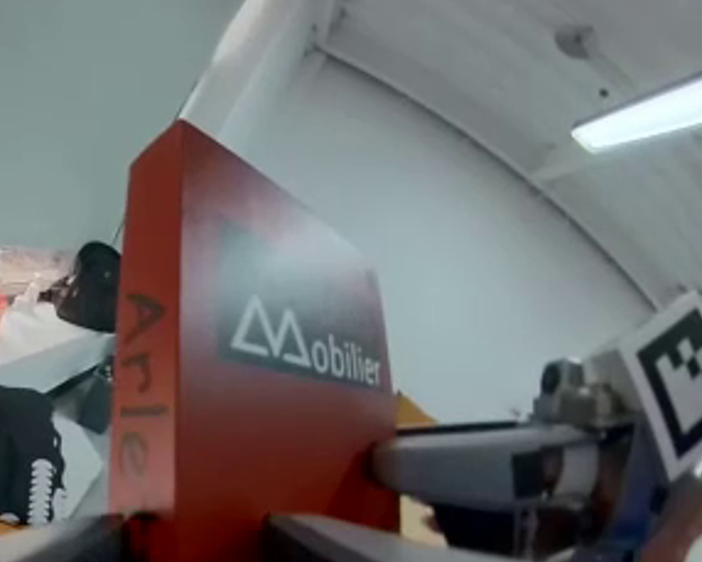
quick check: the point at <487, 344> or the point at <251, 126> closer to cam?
The point at <251, 126>.
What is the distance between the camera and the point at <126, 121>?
Around 1252 mm.
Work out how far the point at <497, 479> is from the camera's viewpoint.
Around 155 mm.
